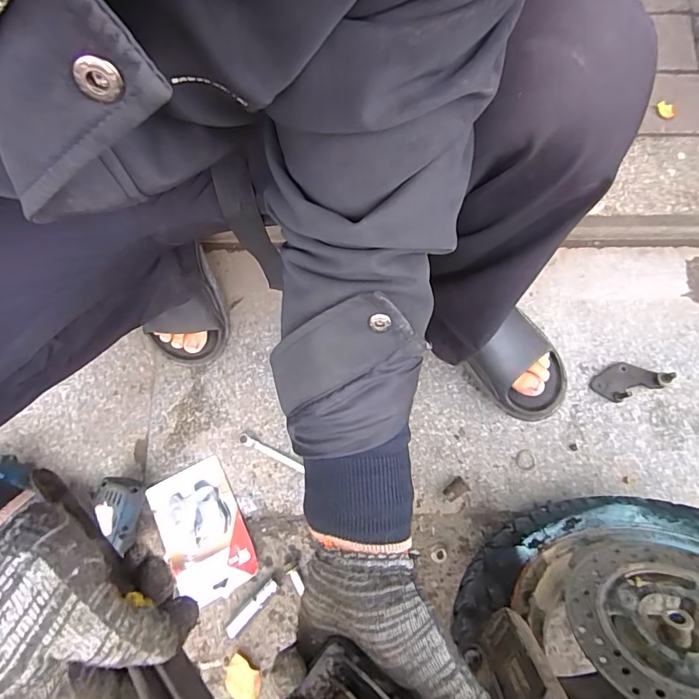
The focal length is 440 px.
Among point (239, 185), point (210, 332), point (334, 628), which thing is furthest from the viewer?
point (210, 332)

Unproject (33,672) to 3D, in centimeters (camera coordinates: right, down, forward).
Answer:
(-14.7, 14.9, 21.0)

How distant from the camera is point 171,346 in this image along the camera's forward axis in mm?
641

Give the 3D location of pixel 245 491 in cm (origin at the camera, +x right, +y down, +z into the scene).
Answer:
(-14.6, 19.6, 62.5)

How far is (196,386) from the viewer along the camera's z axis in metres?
0.65

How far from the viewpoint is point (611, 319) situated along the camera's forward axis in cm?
68.6

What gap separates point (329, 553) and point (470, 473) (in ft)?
1.25

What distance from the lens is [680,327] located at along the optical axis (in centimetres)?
69.0

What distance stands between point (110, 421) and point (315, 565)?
46.9 cm

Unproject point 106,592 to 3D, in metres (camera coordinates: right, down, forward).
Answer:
(-0.122, 0.121, 0.226)

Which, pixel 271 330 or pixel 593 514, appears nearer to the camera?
pixel 593 514

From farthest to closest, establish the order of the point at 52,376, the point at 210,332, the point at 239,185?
the point at 210,332
the point at 52,376
the point at 239,185

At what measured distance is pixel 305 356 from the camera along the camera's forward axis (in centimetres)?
29.0

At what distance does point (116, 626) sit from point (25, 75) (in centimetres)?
23.7

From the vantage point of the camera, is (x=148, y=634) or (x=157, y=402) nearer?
(x=148, y=634)

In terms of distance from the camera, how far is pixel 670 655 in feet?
1.26

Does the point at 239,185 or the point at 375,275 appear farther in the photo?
the point at 239,185

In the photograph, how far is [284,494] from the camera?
62.5 centimetres

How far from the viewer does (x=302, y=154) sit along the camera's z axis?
0.733ft

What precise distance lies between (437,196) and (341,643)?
278 mm

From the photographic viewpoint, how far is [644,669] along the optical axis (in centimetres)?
37.8

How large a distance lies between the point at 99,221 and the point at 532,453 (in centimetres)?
60.6

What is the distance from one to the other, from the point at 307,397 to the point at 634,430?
58.1cm
